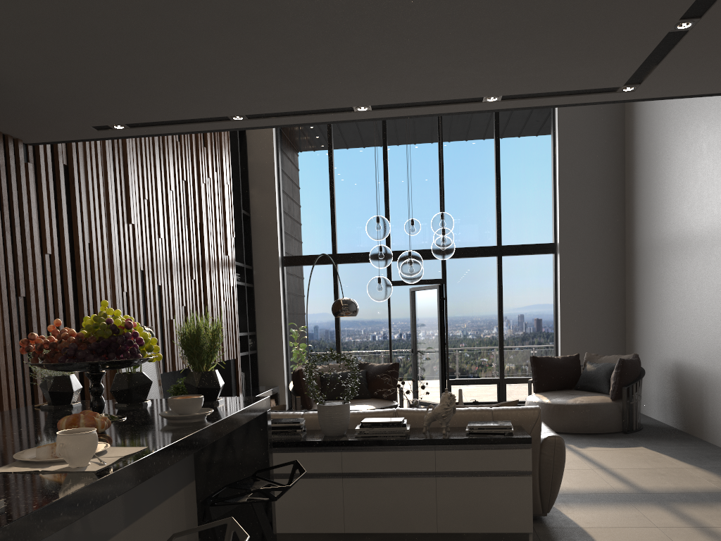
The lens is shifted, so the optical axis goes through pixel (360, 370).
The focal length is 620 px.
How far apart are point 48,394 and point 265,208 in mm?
7891

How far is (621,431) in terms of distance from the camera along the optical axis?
291 inches

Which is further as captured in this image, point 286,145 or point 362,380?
point 286,145

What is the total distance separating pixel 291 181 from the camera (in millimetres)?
9838

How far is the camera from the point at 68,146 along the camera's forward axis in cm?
443

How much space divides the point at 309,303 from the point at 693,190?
5.57m

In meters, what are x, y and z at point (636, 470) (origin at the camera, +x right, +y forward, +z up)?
(2.49, 5.56, -0.89)

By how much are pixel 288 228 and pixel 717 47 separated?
7.59 metres

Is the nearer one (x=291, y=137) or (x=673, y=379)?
(x=673, y=379)

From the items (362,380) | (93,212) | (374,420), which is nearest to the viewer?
(374,420)

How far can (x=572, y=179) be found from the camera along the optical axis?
30.0 feet

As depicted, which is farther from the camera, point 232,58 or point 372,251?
point 372,251

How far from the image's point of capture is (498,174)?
370 inches

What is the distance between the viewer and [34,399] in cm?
398

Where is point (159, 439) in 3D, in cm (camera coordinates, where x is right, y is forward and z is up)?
(-49, 152, -17)

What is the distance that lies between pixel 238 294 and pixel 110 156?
14.2 ft

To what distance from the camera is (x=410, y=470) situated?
12.4ft

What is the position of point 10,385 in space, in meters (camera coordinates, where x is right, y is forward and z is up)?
(-2.12, 3.73, -0.09)

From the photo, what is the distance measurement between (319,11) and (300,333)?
7.68 meters

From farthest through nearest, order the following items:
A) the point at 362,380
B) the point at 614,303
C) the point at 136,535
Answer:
1. the point at 614,303
2. the point at 362,380
3. the point at 136,535

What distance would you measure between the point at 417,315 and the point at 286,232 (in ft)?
8.34

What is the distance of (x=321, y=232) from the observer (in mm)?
9854

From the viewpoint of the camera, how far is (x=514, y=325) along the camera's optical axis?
9662 mm
